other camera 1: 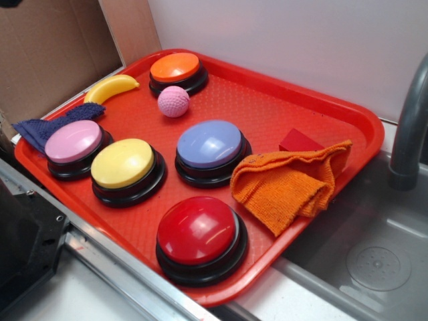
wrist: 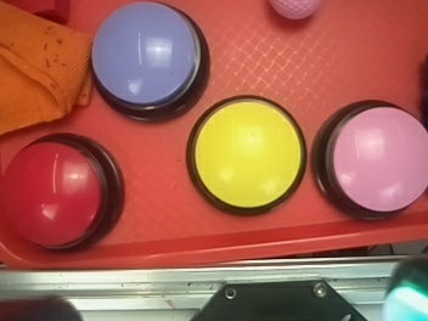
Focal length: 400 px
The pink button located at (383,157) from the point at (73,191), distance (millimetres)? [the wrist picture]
~212 millimetres

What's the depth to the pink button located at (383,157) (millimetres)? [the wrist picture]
~268 millimetres

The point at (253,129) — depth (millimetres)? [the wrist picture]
~274 millimetres

